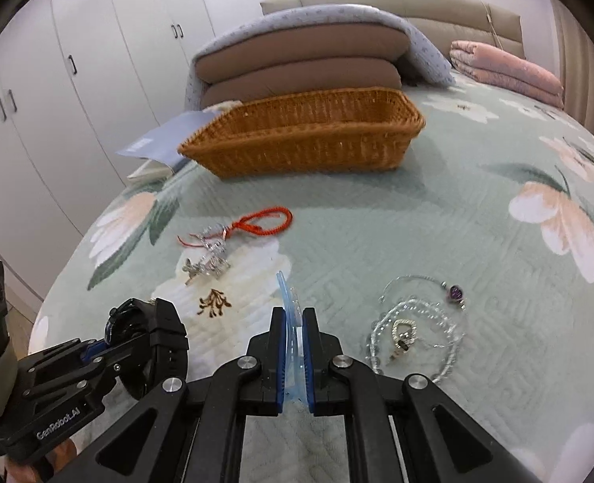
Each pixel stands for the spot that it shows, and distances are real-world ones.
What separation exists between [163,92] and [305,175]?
4.764ft

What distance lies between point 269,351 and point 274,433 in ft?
0.214

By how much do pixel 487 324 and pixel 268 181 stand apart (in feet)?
0.839

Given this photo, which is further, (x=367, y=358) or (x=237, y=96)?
(x=237, y=96)

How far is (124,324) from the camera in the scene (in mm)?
127

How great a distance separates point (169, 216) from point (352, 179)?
22.4 centimetres

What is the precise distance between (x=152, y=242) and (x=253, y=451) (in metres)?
0.241

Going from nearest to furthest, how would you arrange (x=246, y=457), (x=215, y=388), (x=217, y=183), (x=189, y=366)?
(x=215, y=388)
(x=246, y=457)
(x=189, y=366)
(x=217, y=183)

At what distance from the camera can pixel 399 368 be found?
0.376 ft

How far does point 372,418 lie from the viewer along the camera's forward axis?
51 millimetres

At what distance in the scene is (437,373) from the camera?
10.6 cm

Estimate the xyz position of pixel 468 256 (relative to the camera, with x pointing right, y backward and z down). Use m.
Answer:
(0.131, -0.153, 0.010)

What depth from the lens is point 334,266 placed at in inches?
6.90

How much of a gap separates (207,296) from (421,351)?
15.6cm

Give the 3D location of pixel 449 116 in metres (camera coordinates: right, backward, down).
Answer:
(0.296, -0.360, -0.246)

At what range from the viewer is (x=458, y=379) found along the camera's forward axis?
99mm

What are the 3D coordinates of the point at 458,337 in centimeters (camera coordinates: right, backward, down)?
(9.9, -11.6, 5.7)

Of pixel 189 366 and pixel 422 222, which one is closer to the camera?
pixel 189 366

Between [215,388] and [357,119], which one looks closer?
[215,388]

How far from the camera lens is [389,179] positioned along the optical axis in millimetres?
235

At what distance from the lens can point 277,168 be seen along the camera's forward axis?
0.895ft

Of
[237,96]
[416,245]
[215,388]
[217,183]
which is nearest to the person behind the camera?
[215,388]

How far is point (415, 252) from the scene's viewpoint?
168 mm
